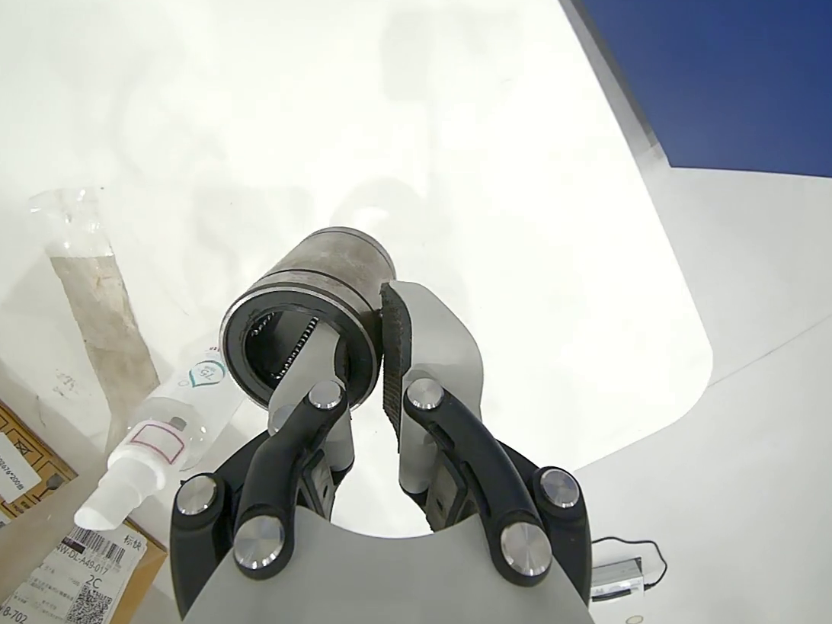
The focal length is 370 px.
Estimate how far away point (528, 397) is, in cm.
25.8
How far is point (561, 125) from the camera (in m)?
0.195
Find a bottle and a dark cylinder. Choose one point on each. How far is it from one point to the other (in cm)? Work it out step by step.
Bottle: at (177, 423), depth ≈ 16.1 cm
Dark cylinder: at (330, 280), depth ≈ 11.8 cm
Gap across the image ≈ 9.5 cm
Depth gap = 16.1 - 11.8 = 4.3 cm
Straight-line distance = sqrt(gap across the image^2 + depth gap^2) = sqrt(9.5^2 + 4.3^2) = 10.4 cm
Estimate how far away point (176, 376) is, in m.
0.182
